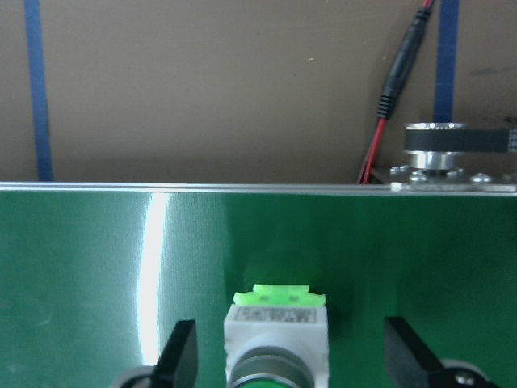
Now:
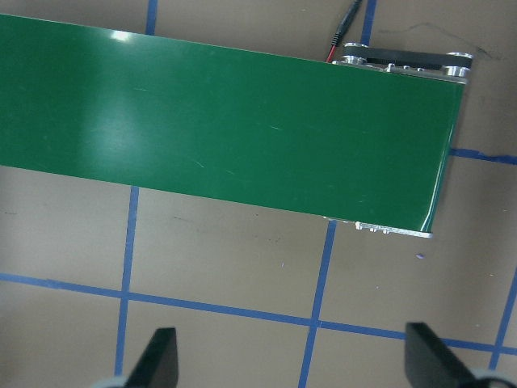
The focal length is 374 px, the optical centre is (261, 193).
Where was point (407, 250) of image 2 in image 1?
out of view
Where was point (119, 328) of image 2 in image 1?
out of view
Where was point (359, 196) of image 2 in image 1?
out of view
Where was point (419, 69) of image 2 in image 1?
out of view
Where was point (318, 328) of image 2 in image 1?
out of view
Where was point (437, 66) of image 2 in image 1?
out of view
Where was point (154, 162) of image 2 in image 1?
out of view
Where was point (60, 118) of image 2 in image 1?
out of view
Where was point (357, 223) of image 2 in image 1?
out of view
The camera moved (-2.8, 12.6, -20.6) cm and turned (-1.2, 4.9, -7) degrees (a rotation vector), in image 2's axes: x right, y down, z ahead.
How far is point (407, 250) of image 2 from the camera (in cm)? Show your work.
Match in image 1: out of view, so can't triangulate
Estimated depth ≈ 45.8 cm
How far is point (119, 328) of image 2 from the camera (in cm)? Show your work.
Match in image 1: out of view, so can't triangulate
Estimated depth ≈ 48.5 cm
